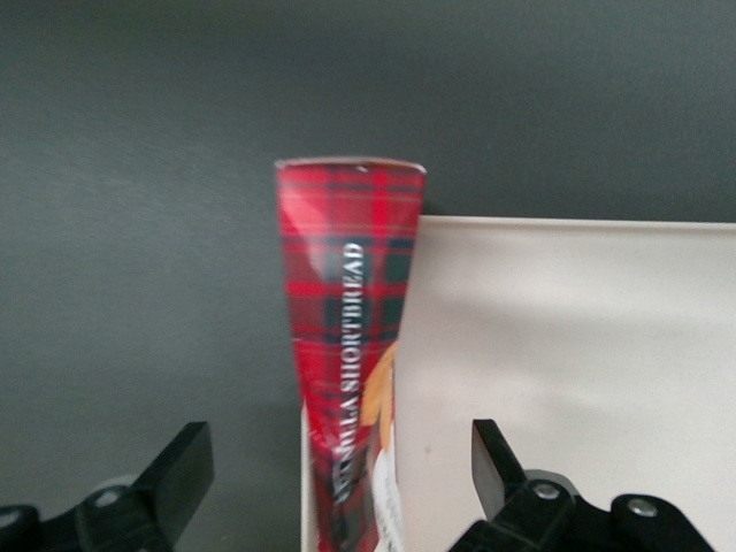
### Point to the red cookie box.
[351, 346]

### I want to know how far point [662, 98] is from the camera. (Unit: centimeters) Round it.
roughly 25 cm

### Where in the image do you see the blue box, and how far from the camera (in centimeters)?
not in this picture

